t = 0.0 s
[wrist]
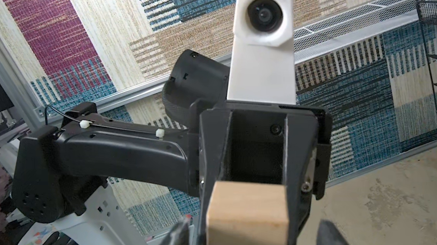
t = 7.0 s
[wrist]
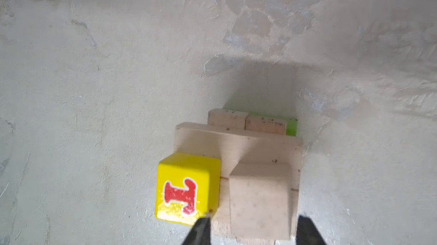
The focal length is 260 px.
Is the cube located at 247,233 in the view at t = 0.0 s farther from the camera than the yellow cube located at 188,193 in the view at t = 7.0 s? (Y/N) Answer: N.
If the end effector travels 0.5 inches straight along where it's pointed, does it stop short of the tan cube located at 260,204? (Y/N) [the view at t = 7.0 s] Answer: Y.
